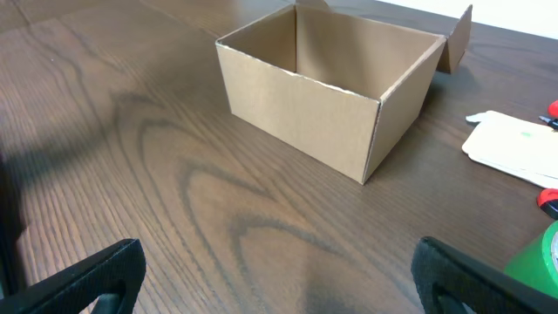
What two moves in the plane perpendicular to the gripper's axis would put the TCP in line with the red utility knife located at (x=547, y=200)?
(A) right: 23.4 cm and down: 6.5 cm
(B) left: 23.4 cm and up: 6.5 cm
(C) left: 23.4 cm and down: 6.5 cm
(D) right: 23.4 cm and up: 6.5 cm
A

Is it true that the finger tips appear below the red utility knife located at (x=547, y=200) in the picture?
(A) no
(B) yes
B

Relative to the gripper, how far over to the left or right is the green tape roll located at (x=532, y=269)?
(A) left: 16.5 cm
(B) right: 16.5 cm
B

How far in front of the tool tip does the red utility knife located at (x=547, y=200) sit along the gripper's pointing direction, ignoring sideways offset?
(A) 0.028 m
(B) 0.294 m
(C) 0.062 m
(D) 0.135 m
D

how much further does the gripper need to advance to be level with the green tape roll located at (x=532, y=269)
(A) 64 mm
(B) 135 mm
A

